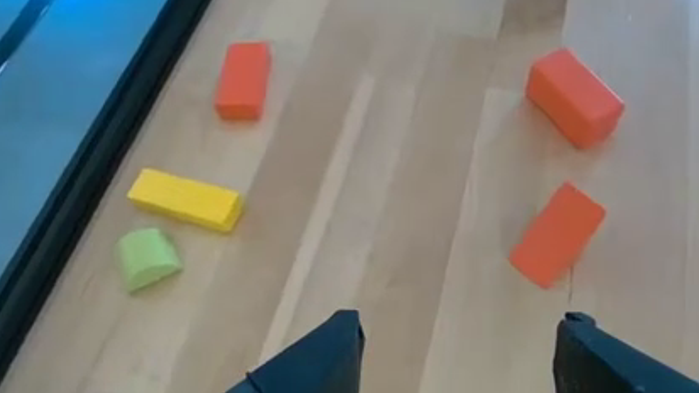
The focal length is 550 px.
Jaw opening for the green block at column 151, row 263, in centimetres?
3.0 centimetres
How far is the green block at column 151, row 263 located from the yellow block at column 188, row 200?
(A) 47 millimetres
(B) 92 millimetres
(A)
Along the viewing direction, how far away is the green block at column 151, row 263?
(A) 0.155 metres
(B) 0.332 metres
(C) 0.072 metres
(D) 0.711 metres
(B)
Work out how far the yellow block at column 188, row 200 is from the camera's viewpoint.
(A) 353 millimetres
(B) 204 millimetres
(A)
